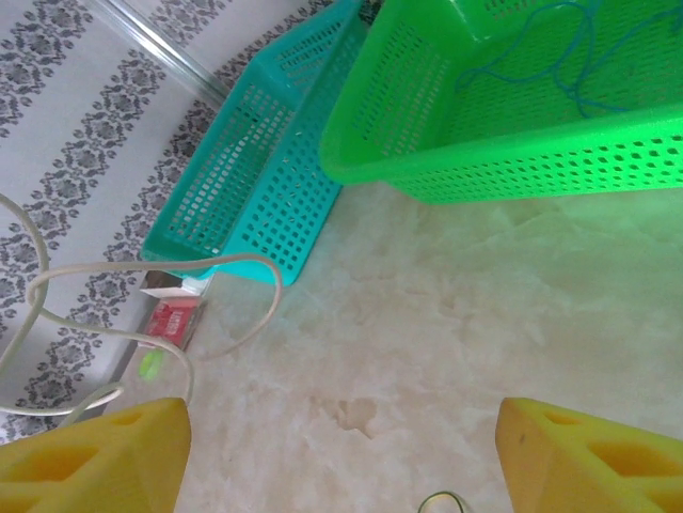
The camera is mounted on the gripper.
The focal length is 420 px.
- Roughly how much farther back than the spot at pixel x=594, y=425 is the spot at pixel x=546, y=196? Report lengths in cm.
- 20.8 cm
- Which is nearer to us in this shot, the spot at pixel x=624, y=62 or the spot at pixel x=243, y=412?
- The spot at pixel x=624, y=62
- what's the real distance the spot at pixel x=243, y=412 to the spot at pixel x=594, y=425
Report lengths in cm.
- 38.9 cm
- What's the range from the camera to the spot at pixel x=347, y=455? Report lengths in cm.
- 30.7 cm
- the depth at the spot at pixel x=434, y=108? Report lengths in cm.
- 40.6 cm
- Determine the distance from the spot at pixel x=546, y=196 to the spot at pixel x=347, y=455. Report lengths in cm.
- 23.2 cm
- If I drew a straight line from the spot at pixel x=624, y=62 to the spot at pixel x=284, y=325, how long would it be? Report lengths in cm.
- 36.2 cm
